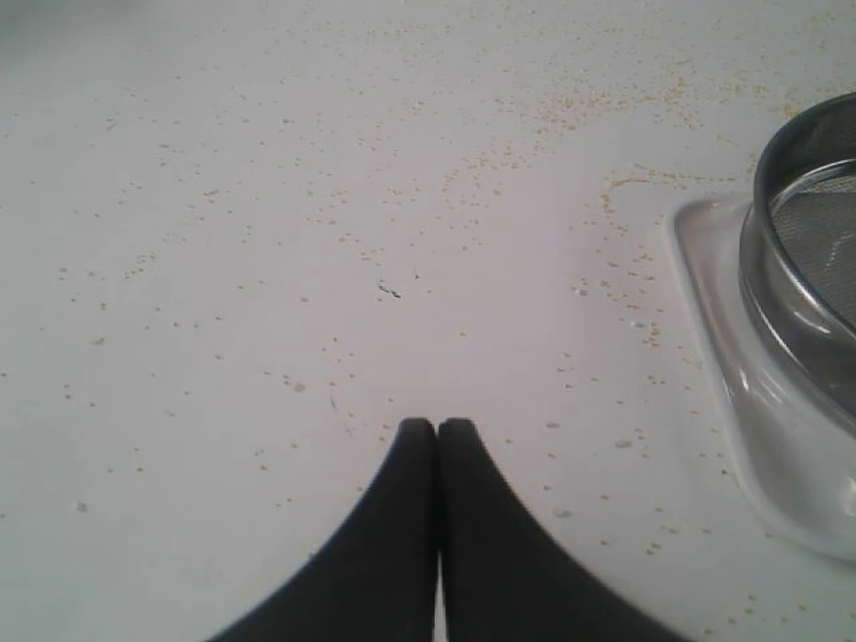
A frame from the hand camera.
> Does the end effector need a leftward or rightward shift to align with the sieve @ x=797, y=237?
right
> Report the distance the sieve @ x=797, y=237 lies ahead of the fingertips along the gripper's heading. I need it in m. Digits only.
0.216
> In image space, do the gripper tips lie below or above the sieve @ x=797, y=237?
below
